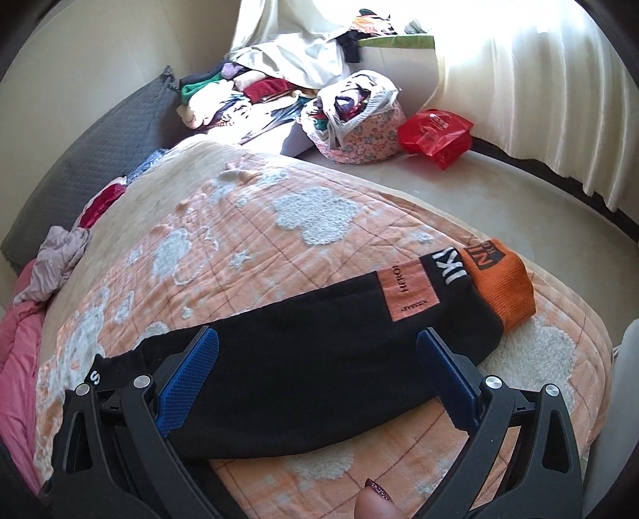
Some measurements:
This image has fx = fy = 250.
Could you estimate how far the floral bag at 356,120 is from the camera?
About 1067 mm

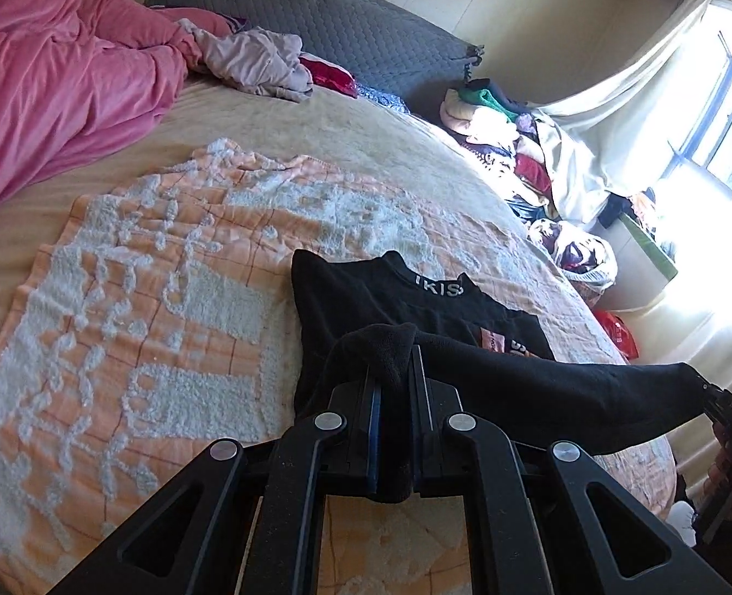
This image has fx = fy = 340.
Could you estimate how far the grey headboard at 339,33 is from the camera?
About 1505 mm

